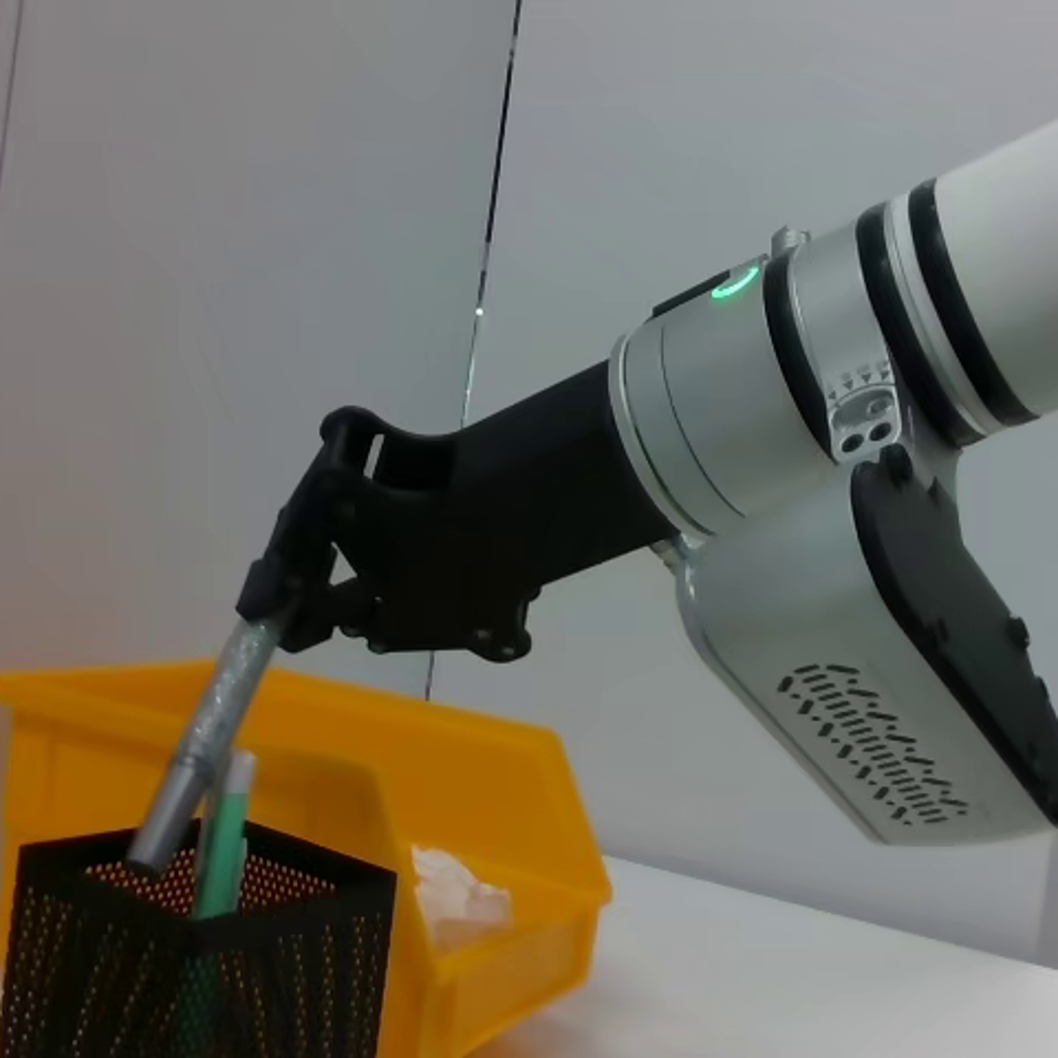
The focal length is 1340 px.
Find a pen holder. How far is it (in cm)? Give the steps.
Position in the image: (113, 968)
Edge pixels: (9, 941), (389, 941)
Size in the image = 389 - 9 = 380 px
Actual size ~ 9.6 cm
Distance from the camera = focal length * actual size / size in the image = 1340 * 9.6 / 380 = 33.9 cm
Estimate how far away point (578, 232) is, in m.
0.870
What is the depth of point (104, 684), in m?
0.566
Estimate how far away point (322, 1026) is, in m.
0.347
